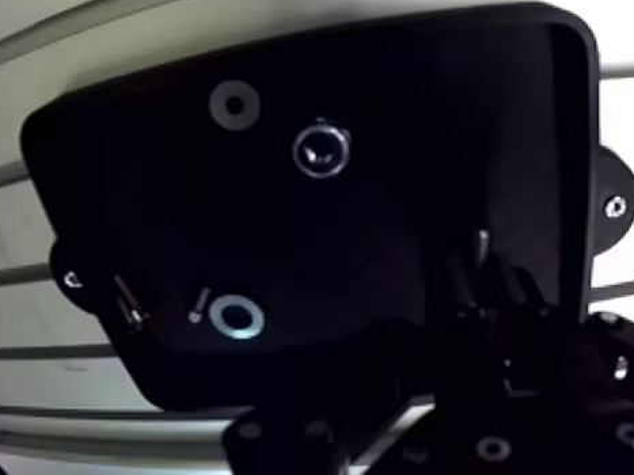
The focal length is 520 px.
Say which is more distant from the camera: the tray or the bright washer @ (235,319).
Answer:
The bright washer
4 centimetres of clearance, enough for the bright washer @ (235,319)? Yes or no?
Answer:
Yes
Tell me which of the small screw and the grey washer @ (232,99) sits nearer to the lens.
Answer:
The grey washer
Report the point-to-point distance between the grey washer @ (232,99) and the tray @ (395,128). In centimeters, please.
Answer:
About 5.4 centimetres
